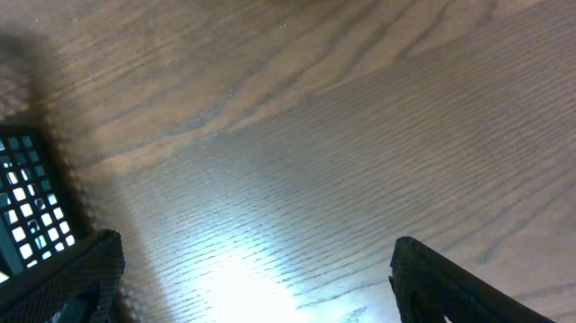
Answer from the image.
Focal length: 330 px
Does the black basket at x=32, y=224 appear on the right-hand side relative to the gripper? (Y/N)
=> N
Tell me how far into the scene the black basket at x=32, y=224 sits, measured from the camera.
=> 22.5 cm
